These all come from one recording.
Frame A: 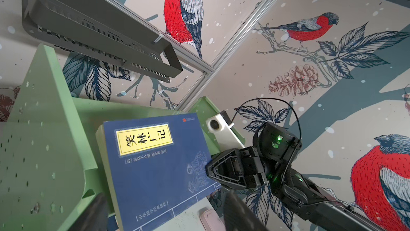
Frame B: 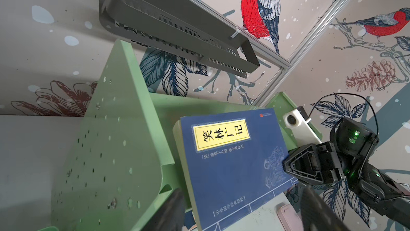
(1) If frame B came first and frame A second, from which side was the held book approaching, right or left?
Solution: right
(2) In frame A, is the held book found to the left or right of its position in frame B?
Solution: left
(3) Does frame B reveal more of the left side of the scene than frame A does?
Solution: yes
